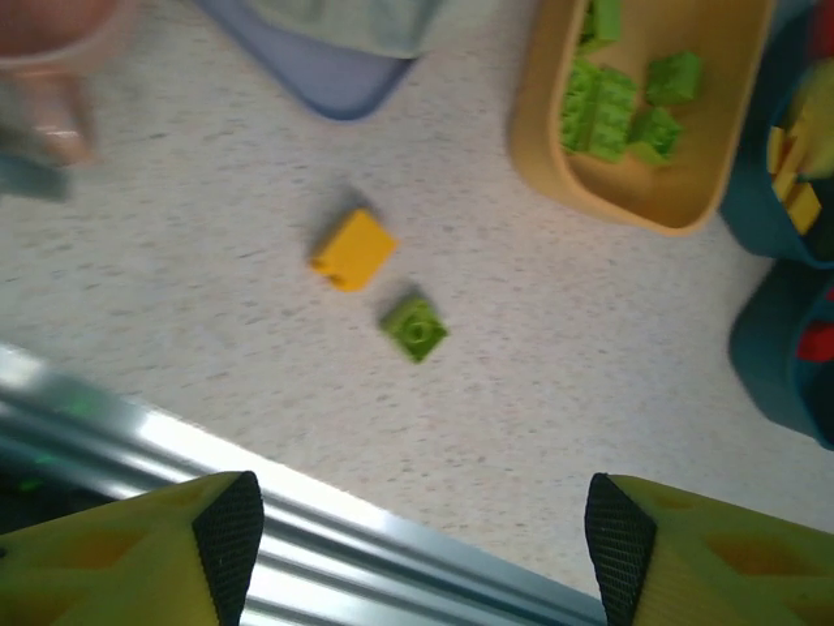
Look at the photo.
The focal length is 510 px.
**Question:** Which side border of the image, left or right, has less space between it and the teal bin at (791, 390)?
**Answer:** right

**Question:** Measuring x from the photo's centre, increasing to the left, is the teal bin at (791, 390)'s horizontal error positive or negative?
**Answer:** negative

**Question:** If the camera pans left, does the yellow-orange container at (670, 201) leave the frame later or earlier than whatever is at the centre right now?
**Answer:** earlier

